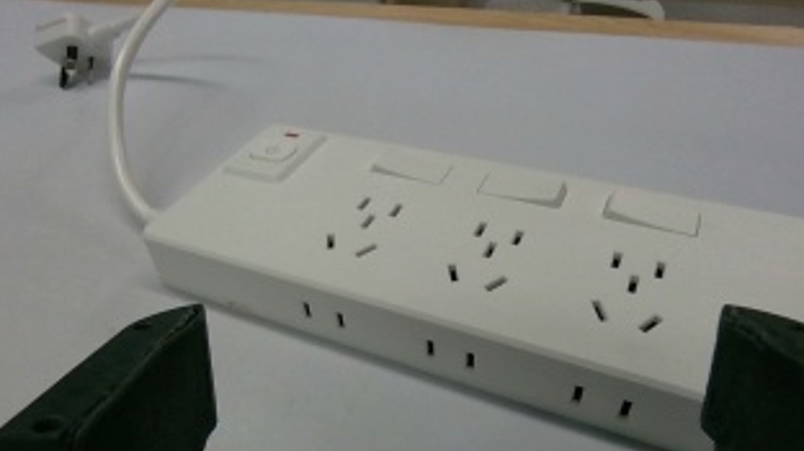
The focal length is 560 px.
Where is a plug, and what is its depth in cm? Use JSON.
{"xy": [76, 39], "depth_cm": 34.3}
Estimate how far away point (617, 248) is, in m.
0.176
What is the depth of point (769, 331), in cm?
8.2
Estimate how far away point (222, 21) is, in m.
0.430
